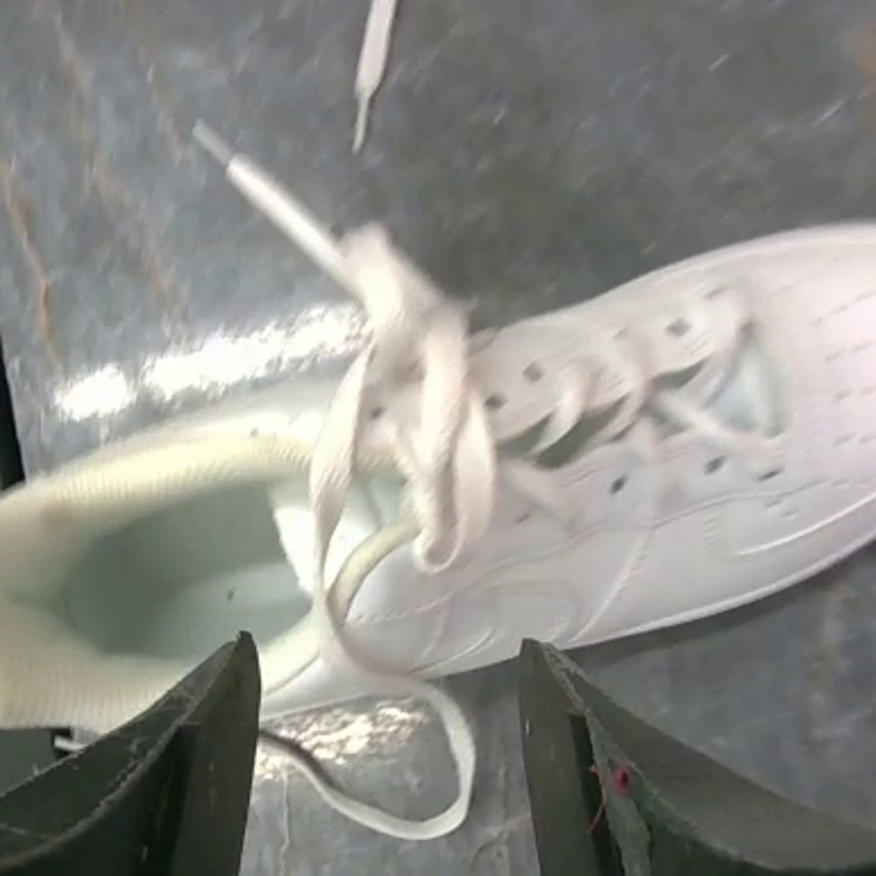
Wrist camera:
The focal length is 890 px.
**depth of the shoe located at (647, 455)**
It's about 20.2 cm away.

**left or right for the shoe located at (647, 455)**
right

